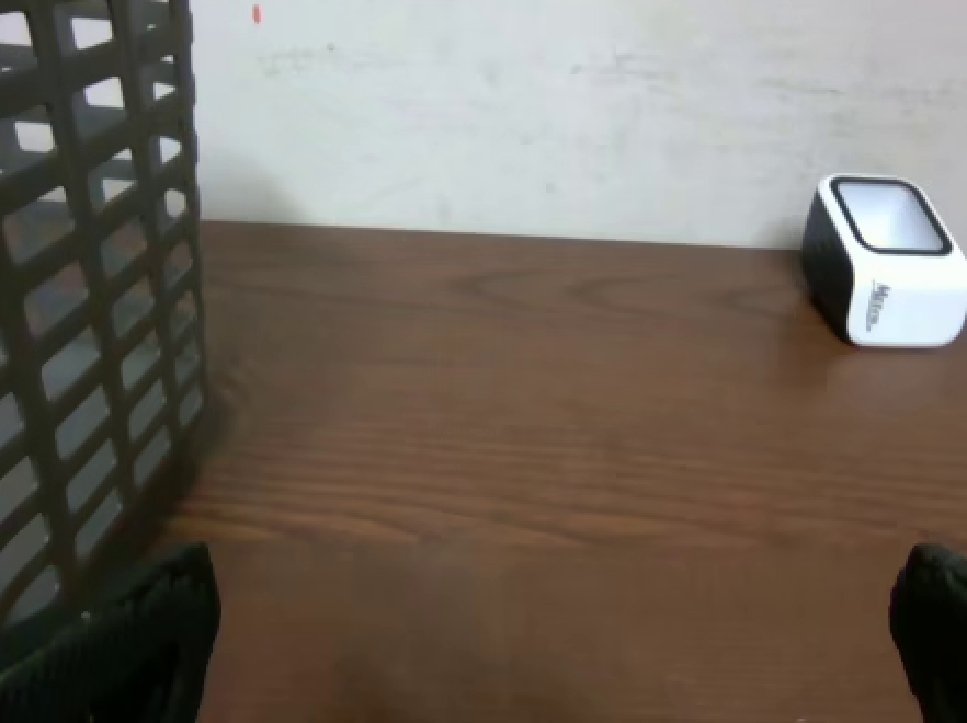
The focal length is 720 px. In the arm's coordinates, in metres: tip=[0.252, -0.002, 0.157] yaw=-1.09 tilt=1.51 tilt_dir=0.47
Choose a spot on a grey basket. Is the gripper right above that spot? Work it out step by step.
Grey basket: at (27, 310)
Going straight down, the gripper lands: below the image
Error right in the image ≈ -0.140 m
Error up in the image ≈ 0.102 m
Image right, in the arm's axes = (cos(yaw), sin(yaw)) = (cos(-1.09), sin(-1.09)) = (0.462, -0.887)
Image up, in the arm's axes = (-sin(yaw), cos(yaw)) = (0.887, 0.462)
Move = error right × image right + error up × image up = -0.140 × (0.462, -0.887) + 0.102 × (0.887, 0.462) = (0.026, 0.171) m
Goal = tip + move = (0.252, -0.002) + (0.026, 0.171) = (0.278, 0.169) m
Length of the move = √(0.026² + 0.171²) = 0.173 m
Lined up (within 0.02 m)? 0.173 ≥ 0.02, so no
